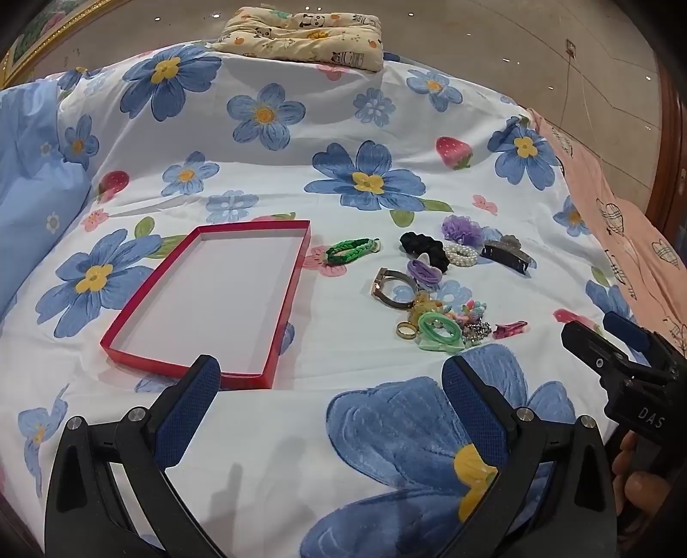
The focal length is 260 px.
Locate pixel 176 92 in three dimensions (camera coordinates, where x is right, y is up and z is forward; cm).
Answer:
(-36.3, 44.6, 41.9)

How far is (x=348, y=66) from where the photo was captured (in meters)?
0.515

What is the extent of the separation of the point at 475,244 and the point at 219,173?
1.833 ft

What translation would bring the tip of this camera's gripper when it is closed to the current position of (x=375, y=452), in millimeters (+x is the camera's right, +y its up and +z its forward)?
(32, -87, 30)

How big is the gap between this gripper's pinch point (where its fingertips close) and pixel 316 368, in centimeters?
11.0

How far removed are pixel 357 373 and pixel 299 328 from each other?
0.265ft

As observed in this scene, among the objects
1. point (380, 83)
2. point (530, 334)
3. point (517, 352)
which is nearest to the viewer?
point (517, 352)

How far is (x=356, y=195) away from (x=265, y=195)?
7.51 inches

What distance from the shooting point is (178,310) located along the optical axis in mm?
295

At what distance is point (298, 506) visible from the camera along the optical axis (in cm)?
12.4

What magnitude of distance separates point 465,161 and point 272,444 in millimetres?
771

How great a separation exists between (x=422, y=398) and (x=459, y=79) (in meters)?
0.980

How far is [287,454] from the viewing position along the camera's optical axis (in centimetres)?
15.3

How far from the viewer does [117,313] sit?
27.3 centimetres

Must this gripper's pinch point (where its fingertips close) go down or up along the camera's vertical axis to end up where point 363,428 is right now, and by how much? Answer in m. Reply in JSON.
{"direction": "down", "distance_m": 0.069}

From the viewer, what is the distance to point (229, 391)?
0.185 meters

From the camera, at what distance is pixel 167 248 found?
40.2cm

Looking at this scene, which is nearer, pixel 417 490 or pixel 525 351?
pixel 417 490

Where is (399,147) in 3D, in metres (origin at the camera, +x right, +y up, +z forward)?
(0.180, 0.353, 0.613)

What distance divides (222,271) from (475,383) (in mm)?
353

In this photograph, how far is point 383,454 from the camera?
160mm

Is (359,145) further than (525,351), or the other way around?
(359,145)

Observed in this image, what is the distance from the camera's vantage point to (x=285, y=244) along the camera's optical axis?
41.4 centimetres

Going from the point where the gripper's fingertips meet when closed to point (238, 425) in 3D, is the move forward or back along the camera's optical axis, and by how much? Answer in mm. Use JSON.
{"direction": "forward", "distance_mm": 31}

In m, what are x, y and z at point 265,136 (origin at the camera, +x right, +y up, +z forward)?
(-0.151, 0.336, 0.532)

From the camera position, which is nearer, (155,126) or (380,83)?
(155,126)

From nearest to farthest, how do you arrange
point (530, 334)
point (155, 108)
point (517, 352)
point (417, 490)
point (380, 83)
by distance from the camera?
1. point (417, 490)
2. point (517, 352)
3. point (530, 334)
4. point (155, 108)
5. point (380, 83)
